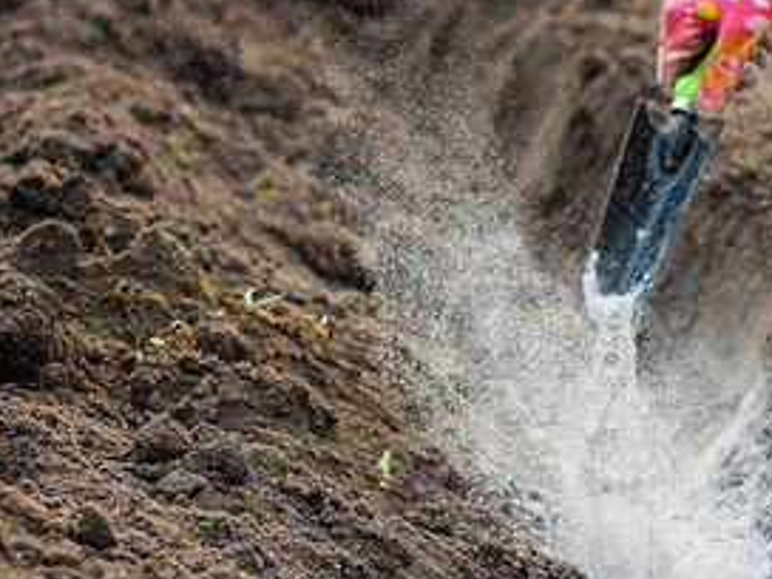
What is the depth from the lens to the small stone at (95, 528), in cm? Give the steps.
Edges: (95, 507), (95, 549)
True size across the line of sight ≈ 2.6 cm
Apparent size = 549 - 507 = 42 px
Focal length ≈ 3230 px
Depth = focal length × true size / apparent size = 3230 × 2.6 / 42 = 200.0 cm
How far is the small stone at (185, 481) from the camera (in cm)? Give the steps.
Edges: (156, 482), (209, 484)
True size across the line of sight ≈ 3.4 cm
Apparent size = √((209 - 156)² + (484 - 482)²) = 53 px
Depth = focal length × true size / apparent size = 3230 × 3.4 / 53 = 207.2 cm
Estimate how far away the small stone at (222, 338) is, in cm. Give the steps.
Edges: (194, 327), (251, 355)
True size across the line of sight ≈ 4.4 cm
Apparent size = √((251 - 194)² + (355 - 327)²) = 64 px
Depth = focal length × true size / apparent size = 3230 × 4.4 / 64 = 222.1 cm
